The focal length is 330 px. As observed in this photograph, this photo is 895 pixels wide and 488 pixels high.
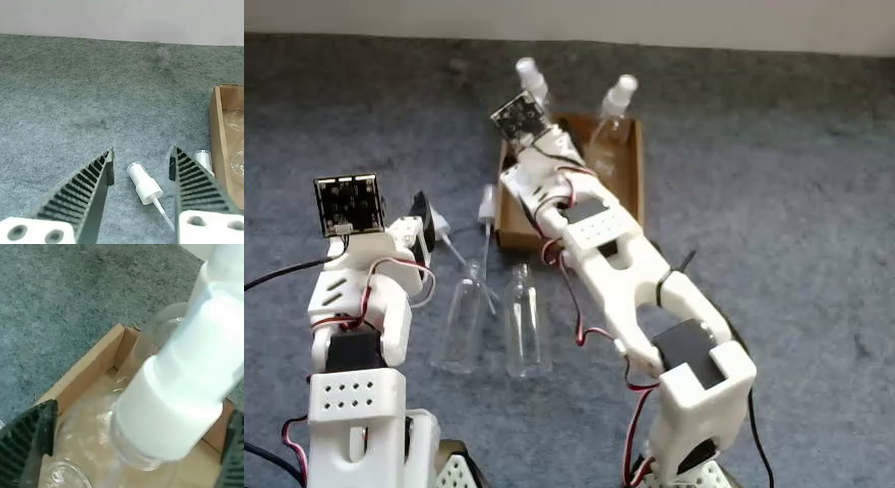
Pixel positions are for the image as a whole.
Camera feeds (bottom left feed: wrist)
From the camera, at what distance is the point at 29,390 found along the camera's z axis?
20.1cm

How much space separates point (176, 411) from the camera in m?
0.086

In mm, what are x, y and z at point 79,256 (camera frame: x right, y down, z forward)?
(-35, -89, 267)

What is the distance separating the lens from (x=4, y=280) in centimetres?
23.3

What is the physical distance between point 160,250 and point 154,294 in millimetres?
54

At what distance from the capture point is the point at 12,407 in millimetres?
192

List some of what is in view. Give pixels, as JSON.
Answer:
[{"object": "capped bottle", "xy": [192, 382]}]

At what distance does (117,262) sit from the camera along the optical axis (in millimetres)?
277

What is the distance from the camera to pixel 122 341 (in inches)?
7.82

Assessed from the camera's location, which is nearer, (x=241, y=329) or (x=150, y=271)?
(x=241, y=329)

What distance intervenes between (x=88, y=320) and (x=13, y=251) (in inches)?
3.21

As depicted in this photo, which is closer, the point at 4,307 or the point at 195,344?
the point at 195,344

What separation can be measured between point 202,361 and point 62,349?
0.153m

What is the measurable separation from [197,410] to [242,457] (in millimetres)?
22

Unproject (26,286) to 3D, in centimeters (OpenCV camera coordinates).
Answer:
(-7.0, -5.8, 23.7)

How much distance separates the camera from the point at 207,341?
78 mm

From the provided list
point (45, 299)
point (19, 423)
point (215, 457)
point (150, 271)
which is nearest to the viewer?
point (19, 423)

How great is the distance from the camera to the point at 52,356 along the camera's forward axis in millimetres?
217
